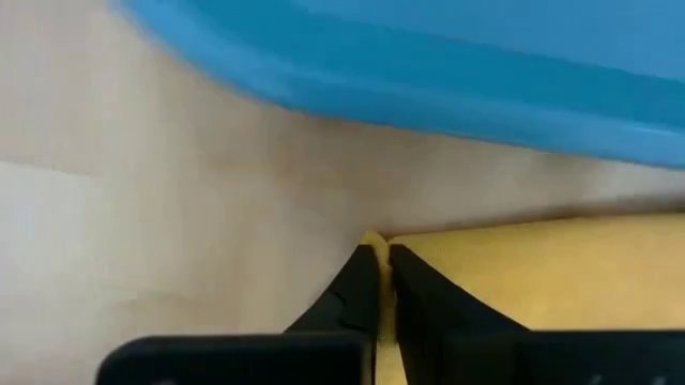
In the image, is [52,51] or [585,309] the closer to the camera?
[52,51]

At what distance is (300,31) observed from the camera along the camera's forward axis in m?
0.083

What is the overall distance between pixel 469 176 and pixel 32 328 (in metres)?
0.156

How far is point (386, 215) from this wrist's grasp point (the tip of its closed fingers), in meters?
0.013

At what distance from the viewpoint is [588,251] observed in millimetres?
115

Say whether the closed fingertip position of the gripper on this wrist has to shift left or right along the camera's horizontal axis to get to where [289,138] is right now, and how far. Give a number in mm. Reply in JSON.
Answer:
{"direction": "left", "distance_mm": 26}

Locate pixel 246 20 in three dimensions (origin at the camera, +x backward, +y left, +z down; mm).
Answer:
(-80, 23, -41)

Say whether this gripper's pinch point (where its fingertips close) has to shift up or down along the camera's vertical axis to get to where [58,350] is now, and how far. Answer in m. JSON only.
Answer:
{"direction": "down", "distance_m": 0.036}

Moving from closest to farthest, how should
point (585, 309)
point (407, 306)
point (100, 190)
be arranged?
point (407, 306)
point (100, 190)
point (585, 309)

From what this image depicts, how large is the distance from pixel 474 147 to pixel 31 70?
0.404 ft

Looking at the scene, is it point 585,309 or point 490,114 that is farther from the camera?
point 585,309

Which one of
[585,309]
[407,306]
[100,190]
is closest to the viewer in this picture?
[407,306]

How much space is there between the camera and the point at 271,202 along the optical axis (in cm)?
10.7

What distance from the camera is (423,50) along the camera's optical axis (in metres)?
0.088

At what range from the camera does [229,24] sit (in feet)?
0.253

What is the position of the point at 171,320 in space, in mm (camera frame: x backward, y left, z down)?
(-121, 61, 44)

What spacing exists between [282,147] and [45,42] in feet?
0.211

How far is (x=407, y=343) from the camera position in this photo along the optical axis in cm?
8.1

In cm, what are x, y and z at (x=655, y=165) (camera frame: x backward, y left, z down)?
(-9.4, -8.5, -0.9)

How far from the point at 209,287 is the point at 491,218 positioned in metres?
0.098

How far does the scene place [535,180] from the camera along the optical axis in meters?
0.110

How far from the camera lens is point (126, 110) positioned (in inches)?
3.73

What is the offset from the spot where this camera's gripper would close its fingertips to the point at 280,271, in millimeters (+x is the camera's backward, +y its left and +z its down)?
(-7, 32, 6)

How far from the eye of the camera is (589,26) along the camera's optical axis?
9.2cm

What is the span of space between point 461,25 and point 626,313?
12.0cm

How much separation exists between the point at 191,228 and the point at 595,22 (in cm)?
13.0
